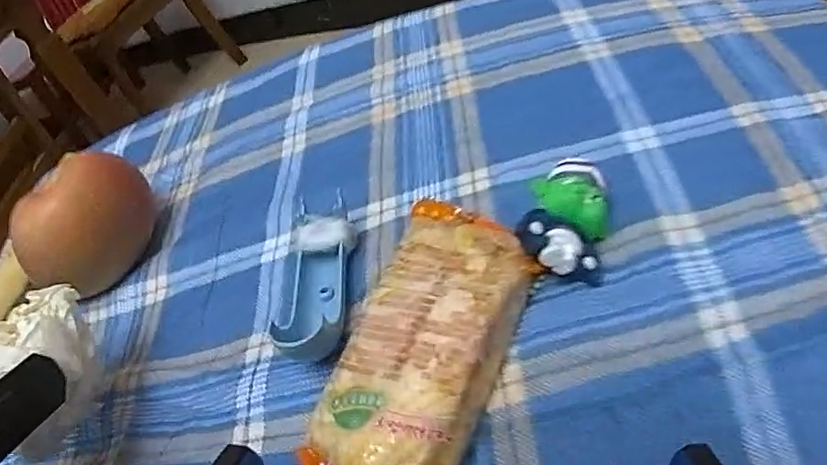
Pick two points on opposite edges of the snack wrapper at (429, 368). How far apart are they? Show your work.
Actual span ≈ 4.3 cm
Edge pixels: (347, 340), (492, 391)
Span in pixels = √((492 - 347)² + (391 - 340)²) = 154 px
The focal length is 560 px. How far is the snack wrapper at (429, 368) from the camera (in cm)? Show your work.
Distance = focal length · actual span / span in pixels = 560 · 4.3 / 154 = 15.6 cm
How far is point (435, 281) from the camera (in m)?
0.16
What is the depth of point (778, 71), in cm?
20.5
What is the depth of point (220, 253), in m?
0.23
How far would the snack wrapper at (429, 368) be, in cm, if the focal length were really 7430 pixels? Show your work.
Distance = focal length · actual span / span in pixels = 7430 · 4.3 / 154 = 207.5 cm
